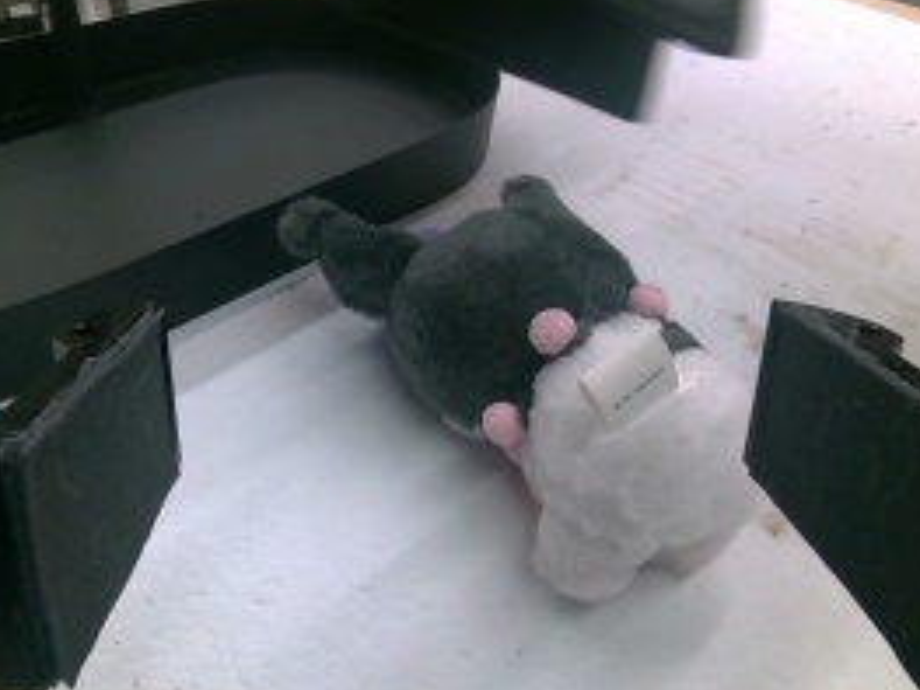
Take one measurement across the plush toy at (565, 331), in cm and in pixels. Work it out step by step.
True size ≈ 5.8 cm
Edges: (449, 422), (633, 278)
Size in pixels = √((633 - 449)² + (422 - 278)²) = 234 px
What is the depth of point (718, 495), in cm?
15.0
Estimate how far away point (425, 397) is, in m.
0.196
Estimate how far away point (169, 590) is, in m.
0.165
